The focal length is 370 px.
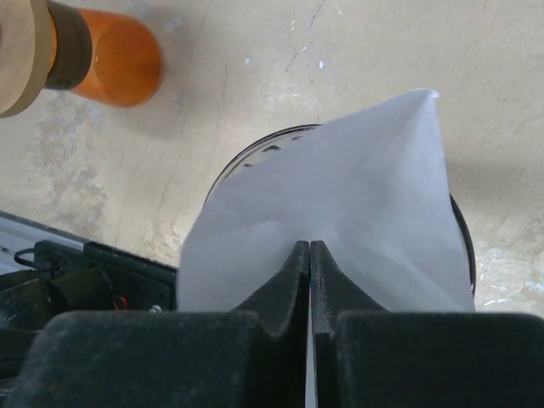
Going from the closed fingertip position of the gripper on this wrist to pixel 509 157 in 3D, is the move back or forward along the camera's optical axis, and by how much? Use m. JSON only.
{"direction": "forward", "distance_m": 0.125}

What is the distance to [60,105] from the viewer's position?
44.7 cm

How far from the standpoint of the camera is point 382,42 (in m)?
0.30

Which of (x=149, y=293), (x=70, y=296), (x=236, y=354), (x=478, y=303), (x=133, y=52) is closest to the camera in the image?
(x=236, y=354)

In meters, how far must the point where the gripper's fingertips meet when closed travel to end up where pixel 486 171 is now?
0.21

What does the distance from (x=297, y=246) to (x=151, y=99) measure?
0.32 m

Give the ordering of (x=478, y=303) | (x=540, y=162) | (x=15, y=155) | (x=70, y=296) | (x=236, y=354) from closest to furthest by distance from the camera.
(x=236, y=354)
(x=540, y=162)
(x=478, y=303)
(x=70, y=296)
(x=15, y=155)

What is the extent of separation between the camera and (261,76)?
1.132ft

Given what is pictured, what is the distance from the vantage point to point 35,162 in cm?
47.9

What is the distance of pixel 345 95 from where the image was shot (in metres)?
0.32

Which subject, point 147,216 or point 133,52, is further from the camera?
point 147,216

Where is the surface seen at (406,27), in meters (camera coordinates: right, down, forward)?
(0.109, -0.143, 0.289)

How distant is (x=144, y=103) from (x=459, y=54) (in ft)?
1.00

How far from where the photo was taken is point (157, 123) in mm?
399

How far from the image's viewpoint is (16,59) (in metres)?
0.26

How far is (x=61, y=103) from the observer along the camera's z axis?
0.45 m

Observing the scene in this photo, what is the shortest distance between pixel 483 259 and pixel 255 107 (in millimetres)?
245

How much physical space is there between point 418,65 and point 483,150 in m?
0.09

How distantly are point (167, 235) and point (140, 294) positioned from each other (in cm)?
7.9

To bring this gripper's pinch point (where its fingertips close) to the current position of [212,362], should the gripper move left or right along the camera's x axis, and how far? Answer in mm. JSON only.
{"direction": "left", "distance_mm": 21}

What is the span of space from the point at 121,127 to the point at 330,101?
23.2cm

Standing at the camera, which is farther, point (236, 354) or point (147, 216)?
point (147, 216)

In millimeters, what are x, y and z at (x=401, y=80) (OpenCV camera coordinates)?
(107, -103, 297)

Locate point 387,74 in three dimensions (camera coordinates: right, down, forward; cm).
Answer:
(9.6, -10.8, 30.1)

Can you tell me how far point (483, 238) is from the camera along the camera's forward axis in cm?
29.1

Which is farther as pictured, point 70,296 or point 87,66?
point 70,296

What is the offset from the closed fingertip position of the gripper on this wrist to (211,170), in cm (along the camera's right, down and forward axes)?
(-7.6, -5.1, 23.5)
